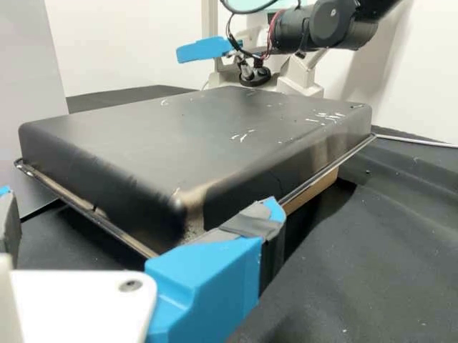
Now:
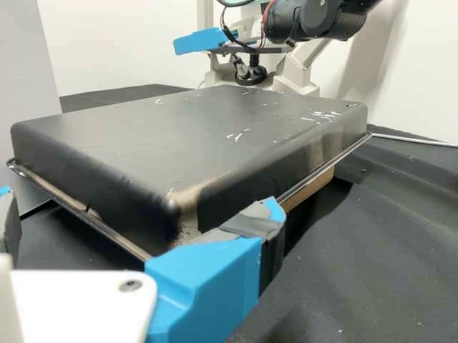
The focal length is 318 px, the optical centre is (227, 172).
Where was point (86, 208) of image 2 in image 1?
[94, 207]
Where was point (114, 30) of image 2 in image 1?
[119, 31]
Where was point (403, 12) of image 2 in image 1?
[407, 13]
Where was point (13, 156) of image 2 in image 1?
[20, 156]
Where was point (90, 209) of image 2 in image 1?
[97, 209]
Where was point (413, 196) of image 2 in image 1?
[417, 197]
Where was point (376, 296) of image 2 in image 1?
[381, 297]
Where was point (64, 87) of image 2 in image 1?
[70, 88]
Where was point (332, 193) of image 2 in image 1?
[336, 194]
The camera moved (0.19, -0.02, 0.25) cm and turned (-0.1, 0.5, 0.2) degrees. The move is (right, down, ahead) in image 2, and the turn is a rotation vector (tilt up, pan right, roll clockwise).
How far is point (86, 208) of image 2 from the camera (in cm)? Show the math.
Match in image 1: (94, 207)
Lens distortion: small
With the camera's turn undone = (94, 207) rotated by (0.1, -0.5, -0.2) degrees = (91, 207)
Disparity in x = 91 − 86 = 5 px, too small to triangulate
Depth ≈ 26.3 cm
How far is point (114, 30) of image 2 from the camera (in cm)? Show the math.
Match in image 1: (119, 31)
Lens distortion: small
With the camera's turn undone = (119, 31) rotated by (0.1, -0.5, -0.2) degrees = (115, 30)
Disparity in x = 115 − 114 = 1 px, too small to triangulate
Depth ≈ 116.0 cm
